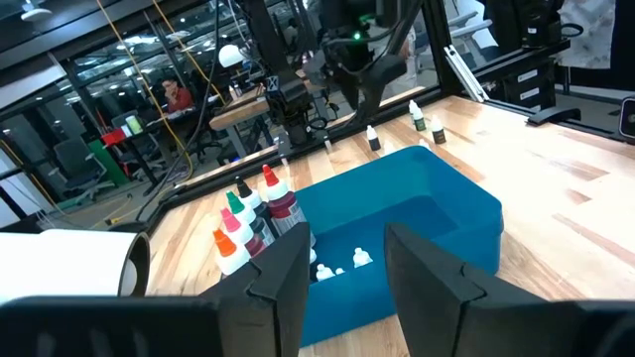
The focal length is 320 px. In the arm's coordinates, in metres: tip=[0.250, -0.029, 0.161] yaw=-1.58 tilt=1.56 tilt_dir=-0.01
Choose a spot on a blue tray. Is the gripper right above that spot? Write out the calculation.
Blue tray: at (407, 188)
Where the gripper would land: below the picture
Offset right in the picture ≈ 0.063 m
Offset up in the picture ≈ 0.302 m
Picture right, in the arm's axes = (cos(yaw), sin(yaw)) = (cos(-1.58), sin(-1.58)) = (-0.009, -1.000)
Picture up, in the arm's axes = (-sin(yaw), cos(yaw)) = (1.000, -0.009)
Move = offset right × picture right + offset up × picture up = 0.063 × (-0.009, -1.000) + 0.302 × (1.000, -0.009) = (0.301, -0.066) m
Goal = tip + move = (0.250, -0.029) + (0.301, -0.066) = (0.551, -0.095) m
Length of the move = √(0.301² + (-0.066)²) = 0.308 m
Lined up (within 0.02 m)? 0.308 ≥ 0.02, so no
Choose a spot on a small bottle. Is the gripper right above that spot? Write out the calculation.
Small bottle: at (241, 234)
Where the gripper would land: below the picture
Offset right in the picture ≈ -0.112 m
Offset up in the picture ≈ 0.168 m
Picture right, in the arm's axes = (cos(yaw), sin(yaw)) = (cos(-1.58), sin(-1.58)) = (-0.009, -1.000)
Picture up, in the arm's axes = (-sin(yaw), cos(yaw)) = (1.000, -0.009)
Move = offset right × picture right + offset up × picture up = -0.112 × (-0.009, -1.000) + 0.168 × (1.000, -0.009) = (0.169, 0.110) m
Goal = tip + move = (0.250, -0.029) + (0.169, 0.110) = (0.419, 0.081) m
Length of the move = √(0.169² + 0.110²) = 0.202 m
Lined up (within 0.02 m)? 0.202 ≥ 0.02, so no
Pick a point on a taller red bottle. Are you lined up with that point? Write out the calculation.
Taller red bottle: at (288, 214)
Where the gripper would land: below the picture
Offset right in the picture ≈ -0.076 m
Offset up in the picture ≈ 0.217 m
Picture right, in the arm's axes = (cos(yaw), sin(yaw)) = (cos(-1.58), sin(-1.58)) = (-0.009, -1.000)
Picture up, in the arm's axes = (-sin(yaw), cos(yaw)) = (1.000, -0.009)
Move = offset right × picture right + offset up × picture up = -0.076 × (-0.009, -1.000) + 0.217 × (1.000, -0.009) = (0.218, 0.074) m
Goal = tip + move = (0.250, -0.029) + (0.218, 0.074) = (0.468, 0.045) m
Length of the move = √(0.218² + 0.074²) = 0.230 m
Lined up (within 0.02 m)? 0.230 ≥ 0.02, so no
